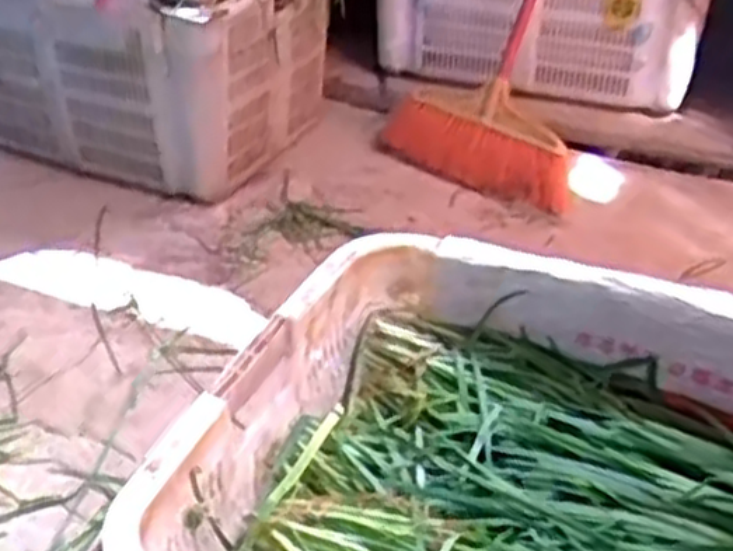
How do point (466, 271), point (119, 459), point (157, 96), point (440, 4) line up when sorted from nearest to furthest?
point (466, 271) < point (119, 459) < point (157, 96) < point (440, 4)

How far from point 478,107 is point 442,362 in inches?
33.67

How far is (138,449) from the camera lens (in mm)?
1159

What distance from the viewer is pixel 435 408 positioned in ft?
2.88

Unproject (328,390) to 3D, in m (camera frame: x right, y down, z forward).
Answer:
(-0.035, 0.107, 0.932)

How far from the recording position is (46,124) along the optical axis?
1.64m

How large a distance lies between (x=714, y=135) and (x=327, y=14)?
0.70 meters

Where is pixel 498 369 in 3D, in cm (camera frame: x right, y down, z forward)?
(11.8, 8.4, 89.9)

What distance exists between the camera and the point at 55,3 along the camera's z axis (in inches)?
58.22

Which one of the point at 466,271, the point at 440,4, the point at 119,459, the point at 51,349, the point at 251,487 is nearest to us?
the point at 251,487

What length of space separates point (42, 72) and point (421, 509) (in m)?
1.10

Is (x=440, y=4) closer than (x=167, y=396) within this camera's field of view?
No

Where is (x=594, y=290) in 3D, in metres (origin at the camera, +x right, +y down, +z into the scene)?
(0.200, 0.013, 0.878)

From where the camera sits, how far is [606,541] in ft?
2.44

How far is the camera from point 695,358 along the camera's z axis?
2.846 ft

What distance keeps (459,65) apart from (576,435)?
110.9 centimetres

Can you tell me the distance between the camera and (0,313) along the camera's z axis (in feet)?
4.62

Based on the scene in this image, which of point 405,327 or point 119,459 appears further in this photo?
point 119,459

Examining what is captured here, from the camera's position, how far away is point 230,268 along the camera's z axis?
4.855ft

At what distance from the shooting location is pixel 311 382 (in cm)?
89.2

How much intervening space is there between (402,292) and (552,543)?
0.30m

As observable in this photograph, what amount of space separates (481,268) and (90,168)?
961 mm

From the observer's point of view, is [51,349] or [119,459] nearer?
[119,459]
